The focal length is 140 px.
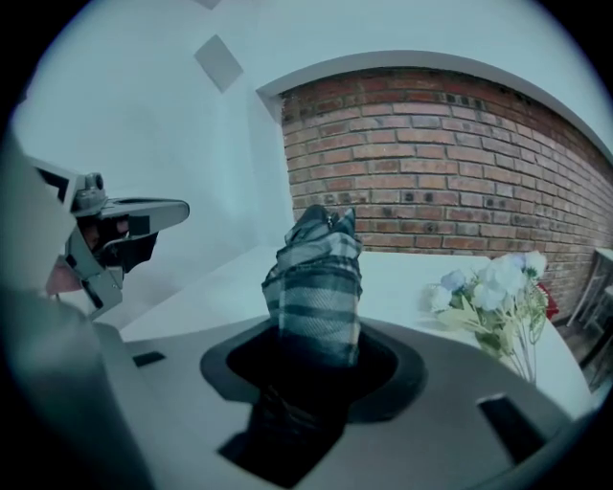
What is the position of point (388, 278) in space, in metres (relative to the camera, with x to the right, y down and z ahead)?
(0.174, 0.074, 0.289)

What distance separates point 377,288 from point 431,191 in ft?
1.564

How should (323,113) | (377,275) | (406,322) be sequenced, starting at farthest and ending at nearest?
1. (323,113)
2. (377,275)
3. (406,322)

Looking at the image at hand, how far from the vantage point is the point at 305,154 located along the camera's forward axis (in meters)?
0.583

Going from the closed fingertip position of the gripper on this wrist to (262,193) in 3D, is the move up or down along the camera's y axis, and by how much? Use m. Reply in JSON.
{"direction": "up", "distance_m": 0.252}

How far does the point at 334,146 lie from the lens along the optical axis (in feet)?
1.724

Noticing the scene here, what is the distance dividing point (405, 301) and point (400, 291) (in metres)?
0.029

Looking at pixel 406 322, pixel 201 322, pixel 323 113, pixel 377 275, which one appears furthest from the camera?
pixel 323 113

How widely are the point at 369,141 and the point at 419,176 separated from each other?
236mm

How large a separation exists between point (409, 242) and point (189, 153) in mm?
915

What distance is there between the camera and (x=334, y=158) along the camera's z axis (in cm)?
54.3

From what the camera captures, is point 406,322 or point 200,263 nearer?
point 406,322

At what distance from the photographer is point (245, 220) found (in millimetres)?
565

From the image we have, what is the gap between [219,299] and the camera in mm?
282

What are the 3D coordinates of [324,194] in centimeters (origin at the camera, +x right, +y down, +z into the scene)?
(6.7, -22.0, 61.5)

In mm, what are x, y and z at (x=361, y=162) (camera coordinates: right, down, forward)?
(208, -327, 510)

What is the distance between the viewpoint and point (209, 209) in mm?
471

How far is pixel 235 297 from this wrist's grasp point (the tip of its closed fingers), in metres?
0.244

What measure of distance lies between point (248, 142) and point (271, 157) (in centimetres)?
12.7

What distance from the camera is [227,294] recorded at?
0.972 ft

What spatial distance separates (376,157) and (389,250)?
0.387 metres

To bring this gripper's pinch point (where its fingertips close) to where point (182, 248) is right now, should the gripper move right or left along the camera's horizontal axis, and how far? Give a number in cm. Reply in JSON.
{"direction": "left", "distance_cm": 41.1}

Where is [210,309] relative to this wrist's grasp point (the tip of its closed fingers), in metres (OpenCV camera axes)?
(-0.197, 0.082, 0.144)

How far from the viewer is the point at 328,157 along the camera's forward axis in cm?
55.2

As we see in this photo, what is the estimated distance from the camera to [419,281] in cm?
25.3

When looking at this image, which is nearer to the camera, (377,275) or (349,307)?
(349,307)

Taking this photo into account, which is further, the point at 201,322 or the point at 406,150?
the point at 406,150
